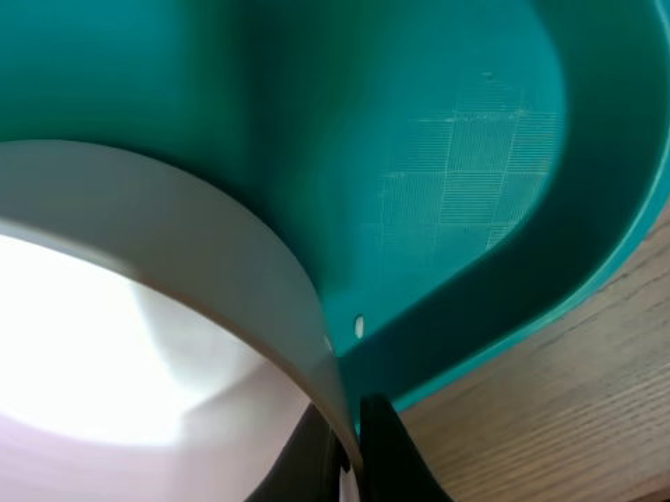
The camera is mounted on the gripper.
* **camera depth of the surface at (196,276):** 0.068 m
* **more distant of the surface at (377,310) / the surface at (579,78):** the surface at (377,310)
* **far object the surface at (475,216) vs the surface at (624,455):** the surface at (624,455)
